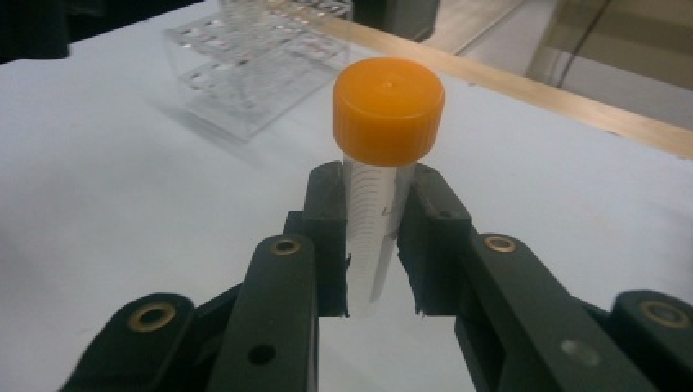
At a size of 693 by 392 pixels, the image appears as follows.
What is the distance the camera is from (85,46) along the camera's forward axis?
1.327 feet

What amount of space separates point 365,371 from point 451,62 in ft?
1.338

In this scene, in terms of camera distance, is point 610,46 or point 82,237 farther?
point 610,46

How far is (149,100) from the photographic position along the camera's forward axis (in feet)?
1.106

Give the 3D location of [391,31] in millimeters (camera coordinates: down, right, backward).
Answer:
(-716, 197, -1545)

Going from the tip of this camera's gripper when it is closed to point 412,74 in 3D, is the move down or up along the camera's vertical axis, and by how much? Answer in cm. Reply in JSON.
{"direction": "up", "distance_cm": 2.7}

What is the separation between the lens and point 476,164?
0.298 metres

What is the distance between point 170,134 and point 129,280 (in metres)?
0.141

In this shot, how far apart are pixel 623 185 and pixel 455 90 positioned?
6.92 inches

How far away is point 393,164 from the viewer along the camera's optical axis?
0.061 meters

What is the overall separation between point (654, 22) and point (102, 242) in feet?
5.004

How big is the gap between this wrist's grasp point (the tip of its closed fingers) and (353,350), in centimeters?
10.8

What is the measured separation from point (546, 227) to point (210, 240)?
0.235 metres

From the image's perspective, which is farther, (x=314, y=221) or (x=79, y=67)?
(x=79, y=67)

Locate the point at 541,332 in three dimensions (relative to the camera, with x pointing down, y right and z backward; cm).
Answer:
(1.7, 2.5, -4.5)

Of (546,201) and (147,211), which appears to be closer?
(147,211)

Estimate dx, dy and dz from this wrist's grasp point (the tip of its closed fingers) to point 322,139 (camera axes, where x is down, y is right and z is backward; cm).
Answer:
(-5.6, -2.9, -19.8)

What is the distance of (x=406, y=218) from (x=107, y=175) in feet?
0.884

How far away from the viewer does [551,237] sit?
0.249 metres

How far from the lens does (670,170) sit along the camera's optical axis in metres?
0.306

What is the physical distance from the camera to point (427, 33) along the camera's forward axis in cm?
190.1

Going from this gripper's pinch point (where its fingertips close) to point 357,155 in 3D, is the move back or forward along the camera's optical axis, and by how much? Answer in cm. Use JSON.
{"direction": "back", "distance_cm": 5.0}

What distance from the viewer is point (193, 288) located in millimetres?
208

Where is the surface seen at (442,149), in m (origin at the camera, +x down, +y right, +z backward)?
(-0.040, 0.083, -0.309)

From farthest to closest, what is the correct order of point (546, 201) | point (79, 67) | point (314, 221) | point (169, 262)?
point (79, 67) → point (546, 201) → point (169, 262) → point (314, 221)

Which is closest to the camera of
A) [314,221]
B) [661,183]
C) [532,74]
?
[314,221]

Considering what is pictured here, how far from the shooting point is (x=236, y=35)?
0.839 ft
